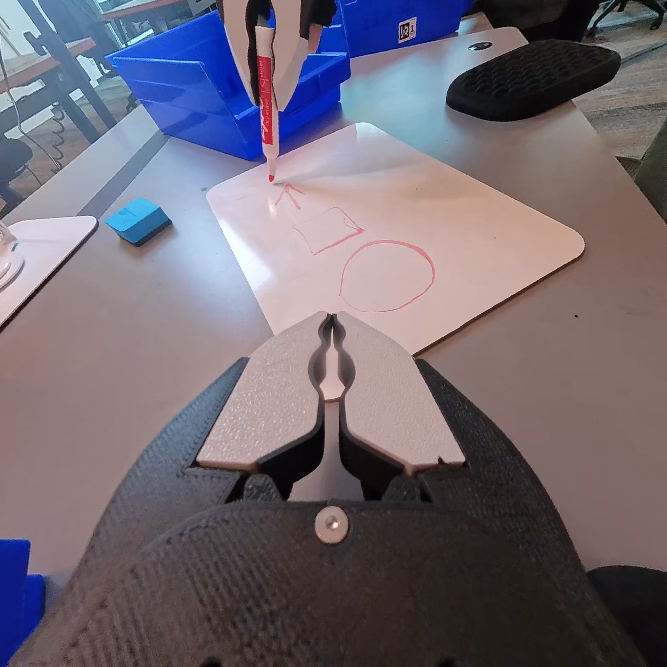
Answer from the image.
In this photo, of the circle at (x=388, y=276) and the blue eraser block at (x=139, y=225), the more distant one is the blue eraser block.
The camera's distance to the white whiteboard at (x=451, y=231) is greater than its distance to point (x=328, y=340) by 10.8 centimetres.
Seen from the camera, point (x=446, y=147) lies at a depth of 30.5 centimetres.
A string stretched from the white whiteboard at (x=451, y=231) to the blue eraser block at (x=139, y=225) would measure 31.3 centimetres.
Ranking the square at (x=326, y=229) and point (x=289, y=359) by depth, the farther comes out as the square at (x=326, y=229).
